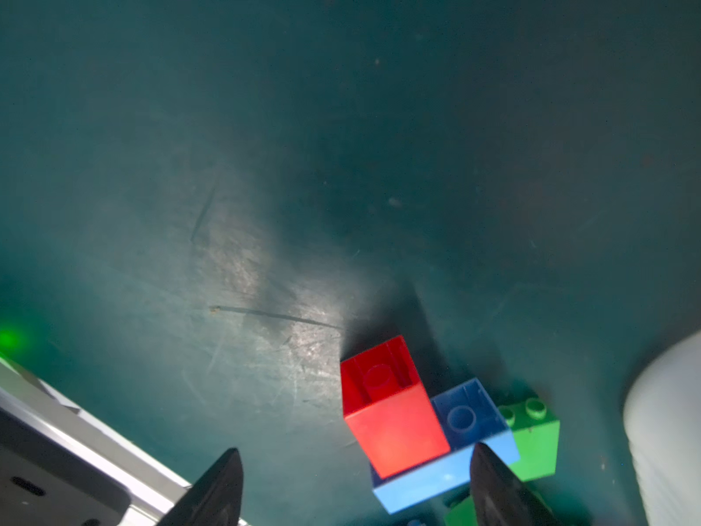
**Question:** Does point 192,242 fall at a range of less than 0.06 m from the camera?
**Answer:** no

**Question:** Relative to the camera, is point 72,254 farther off than point 610,422?
**Answer:** no

**Question:** Estimate how far from the lens point 128,41 is. (Unit: m) Just the number.
**Answer:** 0.093

